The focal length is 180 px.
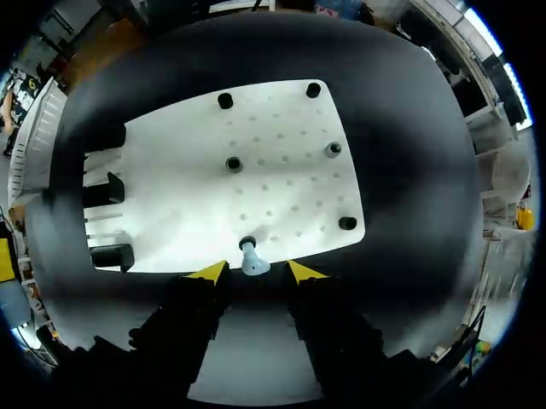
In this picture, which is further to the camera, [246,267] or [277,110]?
[277,110]

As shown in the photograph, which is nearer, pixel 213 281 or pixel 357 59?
pixel 213 281

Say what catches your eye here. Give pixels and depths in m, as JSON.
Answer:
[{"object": "white board", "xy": [281, 170], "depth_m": 0.141}, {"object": "earbud", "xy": [249, 256], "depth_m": 0.111}]

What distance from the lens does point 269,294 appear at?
14.0 centimetres

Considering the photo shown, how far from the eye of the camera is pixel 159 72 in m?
0.156

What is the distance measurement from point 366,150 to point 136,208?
8.83 inches

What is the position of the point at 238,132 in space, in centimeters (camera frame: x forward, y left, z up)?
(14.3, 2.1, 5.6)

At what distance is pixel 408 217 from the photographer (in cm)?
14.6

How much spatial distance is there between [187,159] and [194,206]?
0.133 feet

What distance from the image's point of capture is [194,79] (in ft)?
0.506

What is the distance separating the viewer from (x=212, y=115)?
0.144 metres

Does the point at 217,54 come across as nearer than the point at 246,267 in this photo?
No

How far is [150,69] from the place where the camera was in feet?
0.516

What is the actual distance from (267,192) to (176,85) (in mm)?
157

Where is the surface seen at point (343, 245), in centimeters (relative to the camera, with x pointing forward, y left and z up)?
(13.8, -6.8, -4.0)

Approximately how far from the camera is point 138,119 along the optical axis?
0.144 m

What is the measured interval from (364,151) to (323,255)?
10.5cm

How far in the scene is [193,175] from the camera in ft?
0.462
